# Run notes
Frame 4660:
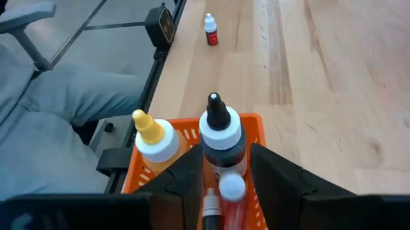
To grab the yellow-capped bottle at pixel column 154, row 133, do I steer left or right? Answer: Left.
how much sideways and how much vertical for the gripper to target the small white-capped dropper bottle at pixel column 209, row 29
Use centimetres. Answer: Left by 0.5 cm; up by 6.9 cm.
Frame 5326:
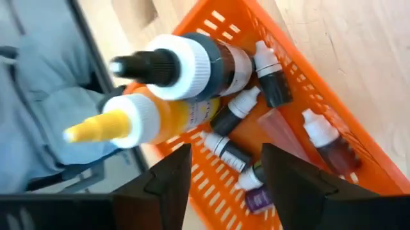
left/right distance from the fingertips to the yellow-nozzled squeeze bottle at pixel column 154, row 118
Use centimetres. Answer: Left by 3.8 cm.
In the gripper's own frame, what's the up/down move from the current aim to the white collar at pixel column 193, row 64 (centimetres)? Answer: Up by 4.4 cm.
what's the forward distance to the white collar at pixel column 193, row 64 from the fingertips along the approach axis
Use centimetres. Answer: Roughly 0.7 cm.
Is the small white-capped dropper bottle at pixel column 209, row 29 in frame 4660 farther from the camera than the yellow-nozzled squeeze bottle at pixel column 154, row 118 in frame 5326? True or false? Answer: True.
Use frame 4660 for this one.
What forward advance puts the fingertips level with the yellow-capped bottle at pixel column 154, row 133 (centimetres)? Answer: Roughly 2.2 cm.
